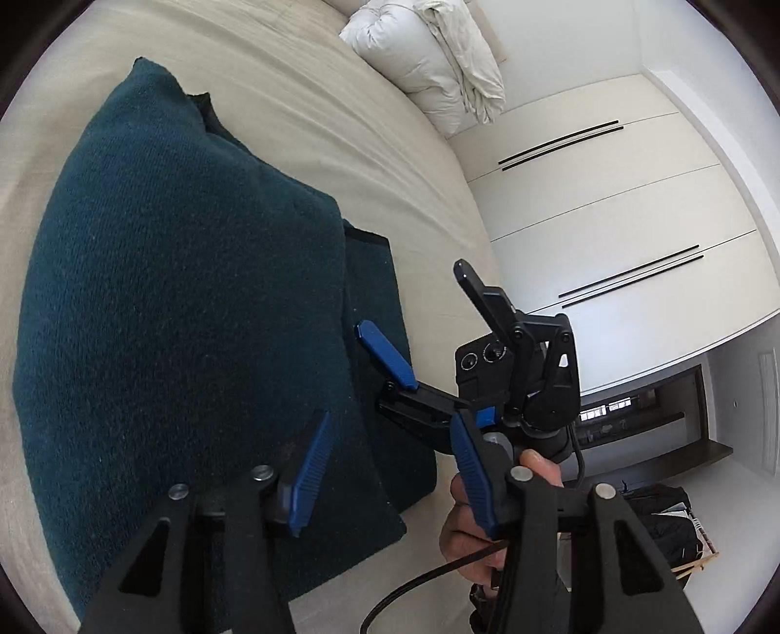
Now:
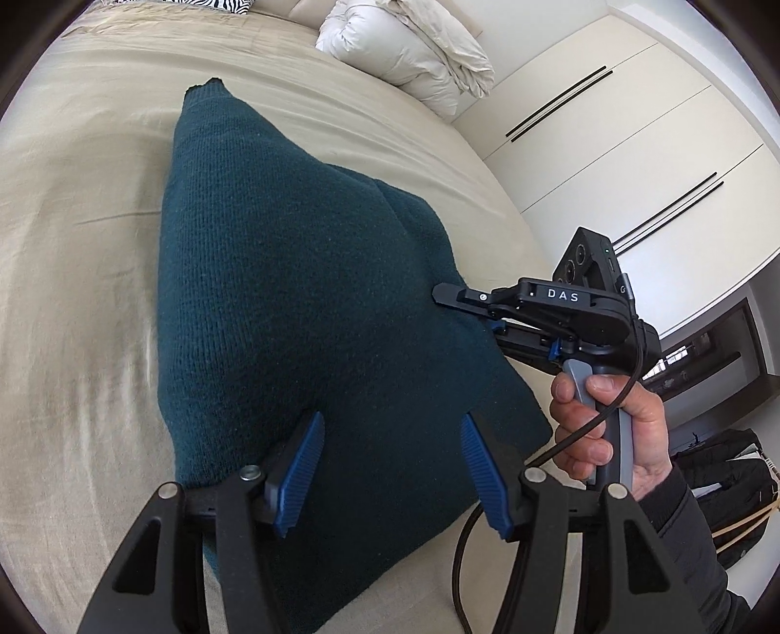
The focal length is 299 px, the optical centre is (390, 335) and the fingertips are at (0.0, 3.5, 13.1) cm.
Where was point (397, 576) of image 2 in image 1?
[309, 604]
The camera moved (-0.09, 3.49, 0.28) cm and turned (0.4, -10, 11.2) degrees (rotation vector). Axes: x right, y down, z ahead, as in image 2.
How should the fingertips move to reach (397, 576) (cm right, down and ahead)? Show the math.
Match in image 1: (309, 604)
Lens distortion: too large to triangulate
Depth: about 12.6 cm
Right of the camera: about 0.4 cm
Down from the camera: about 13.4 cm
From the fingertips = (right, down, depth) - fingertips = (0.4, 13.4, 12.6) - (0.0, 3.5, 13.1) = (0.4, 9.9, -0.5) cm
Between the fingers? no
